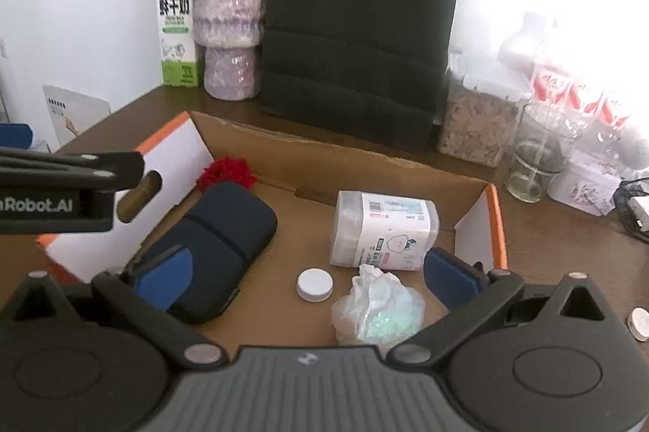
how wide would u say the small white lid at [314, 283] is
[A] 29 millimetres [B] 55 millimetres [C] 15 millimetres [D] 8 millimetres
A
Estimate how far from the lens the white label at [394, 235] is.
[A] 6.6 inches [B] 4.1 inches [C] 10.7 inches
C
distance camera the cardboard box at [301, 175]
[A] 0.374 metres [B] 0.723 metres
A
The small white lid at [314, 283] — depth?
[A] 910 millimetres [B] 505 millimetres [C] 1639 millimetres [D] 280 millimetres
D
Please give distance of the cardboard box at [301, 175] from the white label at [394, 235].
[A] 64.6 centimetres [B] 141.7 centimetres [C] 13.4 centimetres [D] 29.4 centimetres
C
